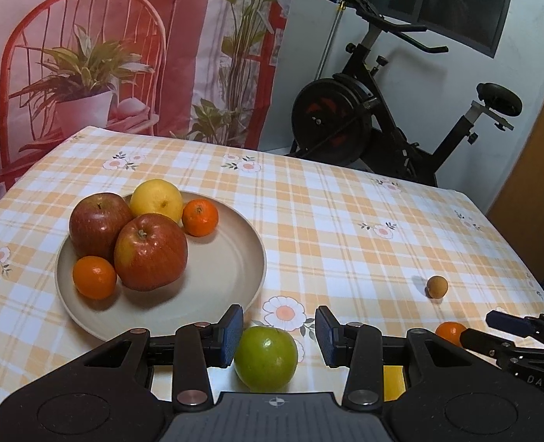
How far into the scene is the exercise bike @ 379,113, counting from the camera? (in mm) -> About 1223 millimeters from the camera.
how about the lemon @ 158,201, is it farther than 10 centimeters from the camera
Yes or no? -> Yes.
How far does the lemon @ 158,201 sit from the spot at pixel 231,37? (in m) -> approx 0.724 meters
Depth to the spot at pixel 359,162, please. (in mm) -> Estimated at 1508 millimeters.
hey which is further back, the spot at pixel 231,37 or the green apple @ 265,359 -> The spot at pixel 231,37 is the more distant one.
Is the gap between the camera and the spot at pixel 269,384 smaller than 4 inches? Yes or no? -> No.
